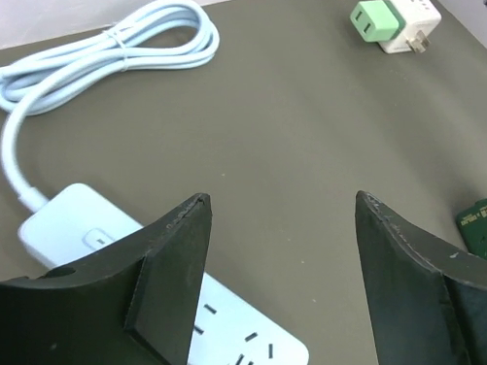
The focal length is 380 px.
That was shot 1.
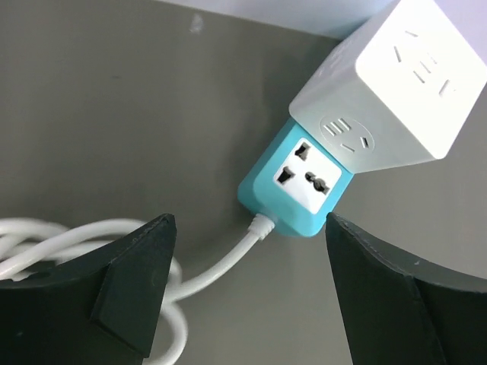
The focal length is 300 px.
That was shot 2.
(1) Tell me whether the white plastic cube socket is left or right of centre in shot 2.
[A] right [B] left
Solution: A
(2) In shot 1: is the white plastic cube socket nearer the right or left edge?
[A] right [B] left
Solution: A
